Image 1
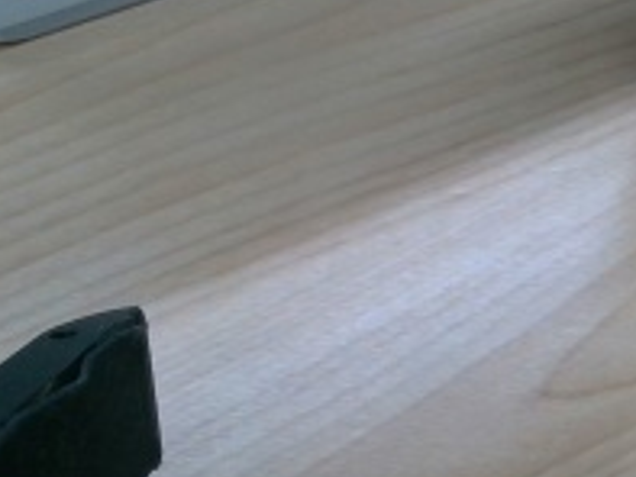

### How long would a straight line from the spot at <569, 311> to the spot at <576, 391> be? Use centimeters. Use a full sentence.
The actual distance between the spot at <569, 311> and the spot at <576, 391> is close to 1.7 centimeters.

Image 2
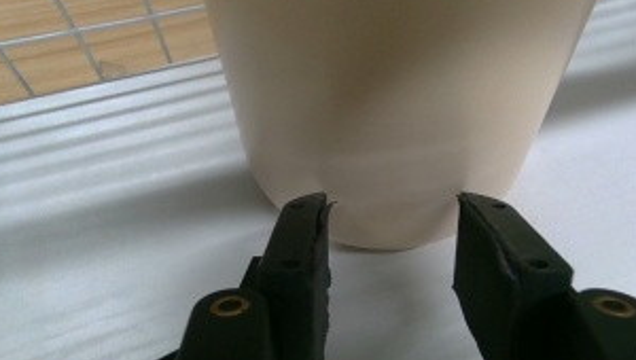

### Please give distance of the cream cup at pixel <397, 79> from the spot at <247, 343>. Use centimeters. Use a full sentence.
The straight-line distance between the cream cup at pixel <397, 79> and the spot at <247, 343> is 5.3 centimeters.

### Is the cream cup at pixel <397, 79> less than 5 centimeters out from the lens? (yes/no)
No

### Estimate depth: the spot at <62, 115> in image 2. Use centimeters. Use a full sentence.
Measured from the camera, the spot at <62, 115> in image 2 is 16.8 centimeters away.

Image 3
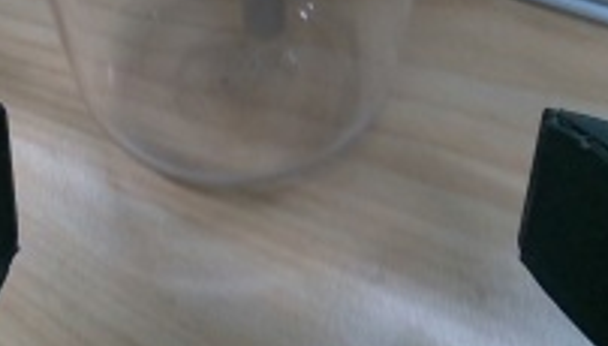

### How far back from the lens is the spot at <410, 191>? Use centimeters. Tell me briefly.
The depth at the spot at <410, 191> is 14.6 centimeters.

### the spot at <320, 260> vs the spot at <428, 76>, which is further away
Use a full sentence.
Comparing how far the spot at <320, 260> and the spot at <428, 76> are from the camera, the farther is the spot at <428, 76>.

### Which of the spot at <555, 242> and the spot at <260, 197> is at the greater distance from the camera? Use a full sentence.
Depth comparison of the spot at <555, 242> and the spot at <260, 197>: the farther is the spot at <260, 197>.

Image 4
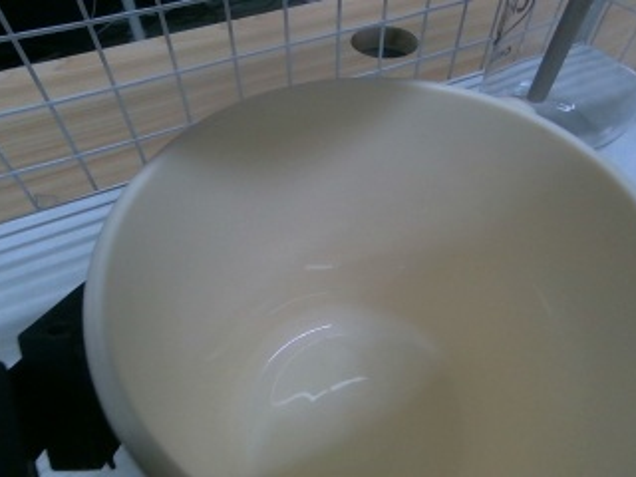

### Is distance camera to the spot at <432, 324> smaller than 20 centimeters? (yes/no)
Yes

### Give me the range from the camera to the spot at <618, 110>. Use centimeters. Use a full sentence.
From where the picture was taken, the spot at <618, 110> is about 18.9 centimeters away.

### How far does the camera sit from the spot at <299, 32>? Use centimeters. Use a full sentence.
From where the picture was taken, the spot at <299, 32> is about 32.3 centimeters away.

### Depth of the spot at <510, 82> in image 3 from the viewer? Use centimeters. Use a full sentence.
The range from the camera to the spot at <510, 82> in image 3 is 16.2 centimeters.

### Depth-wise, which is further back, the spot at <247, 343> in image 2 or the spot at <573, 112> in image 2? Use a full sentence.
Seen from the camera, of the spot at <247, 343> in image 2 and the spot at <573, 112> in image 2 the further one is the spot at <573, 112> in image 2.

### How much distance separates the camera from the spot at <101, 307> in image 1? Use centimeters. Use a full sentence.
From the lens, the spot at <101, 307> in image 1 is about 14.4 centimeters away.

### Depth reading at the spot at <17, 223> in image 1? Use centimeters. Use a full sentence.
The spot at <17, 223> in image 1 appears at a camera distance of 15.6 centimeters.

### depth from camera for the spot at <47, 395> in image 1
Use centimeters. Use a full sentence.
The spot at <47, 395> in image 1 has a depth from the camera of 7.3 centimeters.

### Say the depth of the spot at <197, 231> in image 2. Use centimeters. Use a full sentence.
Seen from the camera, the spot at <197, 231> in image 2 lies at a depth of 13.8 centimeters.

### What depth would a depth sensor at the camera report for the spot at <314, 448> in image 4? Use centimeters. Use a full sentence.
The spot at <314, 448> in image 4 sits 10.3 centimeters from the camera.

